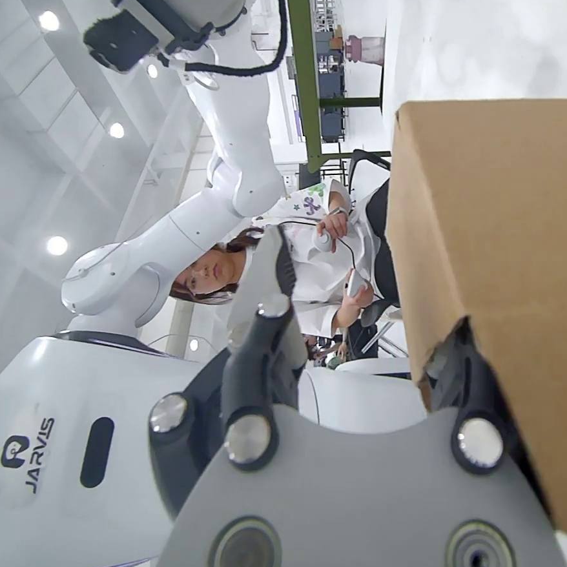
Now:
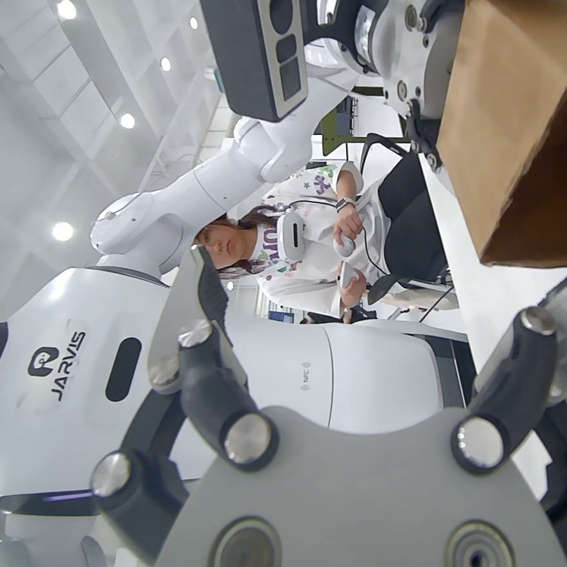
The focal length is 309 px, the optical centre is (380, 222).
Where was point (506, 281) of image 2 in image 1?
hidden
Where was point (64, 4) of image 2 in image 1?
[47, 16]
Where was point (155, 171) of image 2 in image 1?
[148, 180]
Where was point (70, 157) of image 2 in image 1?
[60, 170]
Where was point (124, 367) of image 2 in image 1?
[98, 451]
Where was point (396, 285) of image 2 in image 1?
[390, 307]
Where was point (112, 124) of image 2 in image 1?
[101, 135]
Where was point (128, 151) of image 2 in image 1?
[119, 161]
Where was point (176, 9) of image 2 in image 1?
hidden
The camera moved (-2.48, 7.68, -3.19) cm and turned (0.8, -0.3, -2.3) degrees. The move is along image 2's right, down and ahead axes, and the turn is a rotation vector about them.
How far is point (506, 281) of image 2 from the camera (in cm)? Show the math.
Match in image 1: hidden, so can't triangulate
Depth by eye: about 27.1 cm
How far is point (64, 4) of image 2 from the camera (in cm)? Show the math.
Match in image 1: (47, 16)
Lens distortion: too large to triangulate
Depth by eye: about 355.0 cm
